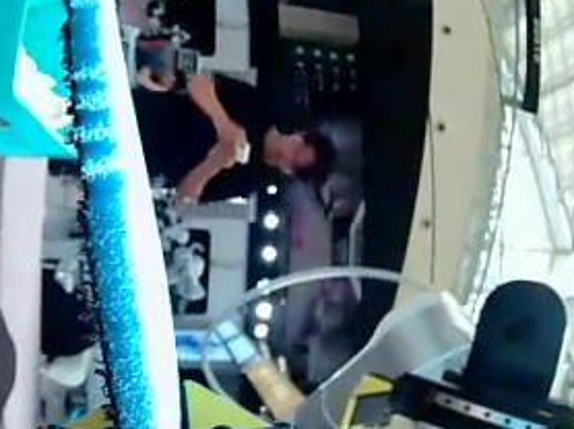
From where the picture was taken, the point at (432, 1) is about 5.952 m away.
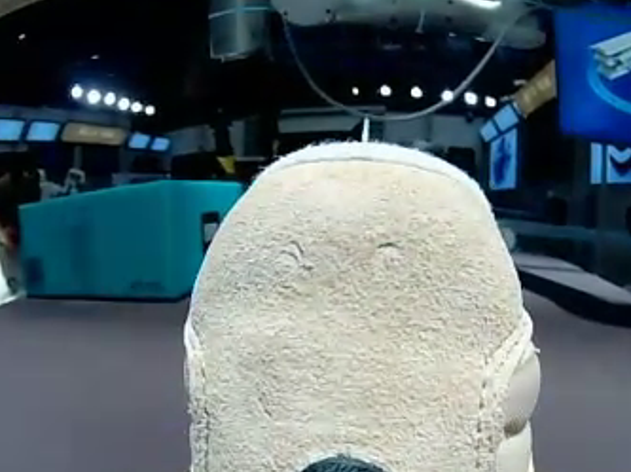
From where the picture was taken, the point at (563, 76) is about 1.326 m away.
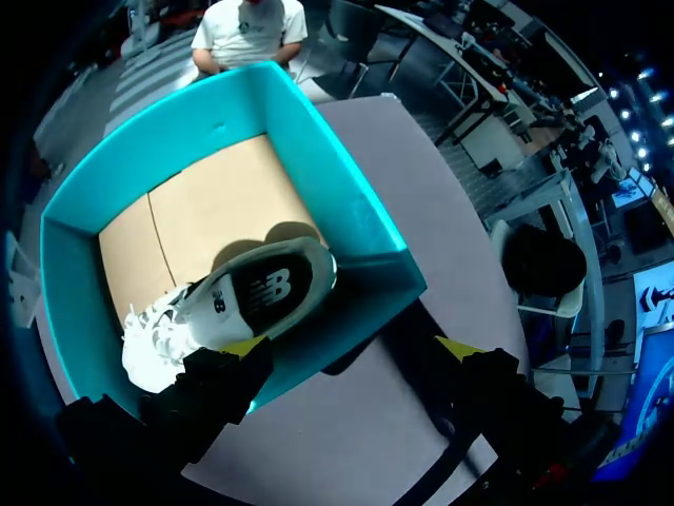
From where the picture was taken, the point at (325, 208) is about 0.243 m away.
